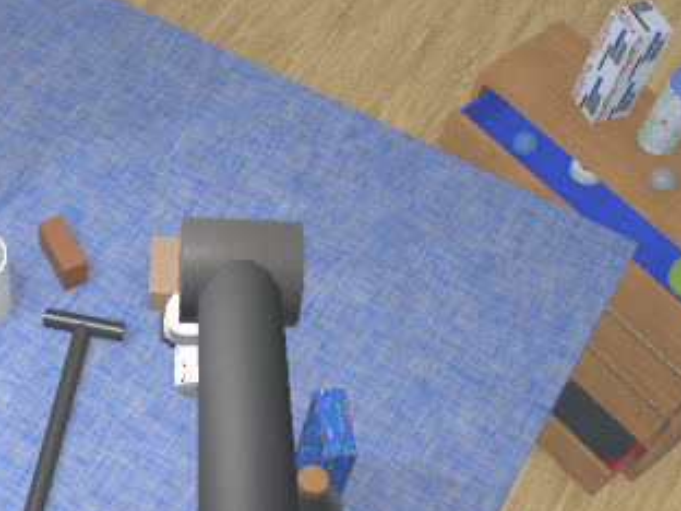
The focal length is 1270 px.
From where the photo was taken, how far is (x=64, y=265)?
168.3cm

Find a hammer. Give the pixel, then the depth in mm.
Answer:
[62,405], 1593 mm

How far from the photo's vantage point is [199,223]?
3.460 ft

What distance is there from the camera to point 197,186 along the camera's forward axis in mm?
1861

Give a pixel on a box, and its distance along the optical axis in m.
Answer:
(328, 437), 1.452 m

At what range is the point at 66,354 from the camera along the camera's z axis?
5.413 ft

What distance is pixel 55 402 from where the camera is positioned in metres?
1.597

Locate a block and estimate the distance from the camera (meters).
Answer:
(62, 252), 1.694 meters
